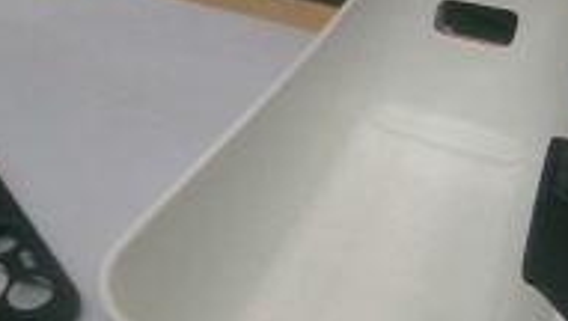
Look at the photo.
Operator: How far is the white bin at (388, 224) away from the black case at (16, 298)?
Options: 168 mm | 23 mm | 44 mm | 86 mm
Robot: 168 mm
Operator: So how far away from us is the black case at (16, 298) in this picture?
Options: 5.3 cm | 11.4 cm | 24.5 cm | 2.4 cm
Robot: 24.5 cm
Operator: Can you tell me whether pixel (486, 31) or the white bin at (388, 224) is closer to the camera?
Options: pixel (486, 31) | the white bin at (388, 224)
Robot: the white bin at (388, 224)
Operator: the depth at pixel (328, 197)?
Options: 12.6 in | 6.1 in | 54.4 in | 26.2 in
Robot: 12.6 in
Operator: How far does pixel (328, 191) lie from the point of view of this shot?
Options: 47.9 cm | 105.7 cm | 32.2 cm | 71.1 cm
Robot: 32.2 cm
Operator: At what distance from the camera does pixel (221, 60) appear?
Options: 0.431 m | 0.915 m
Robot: 0.431 m
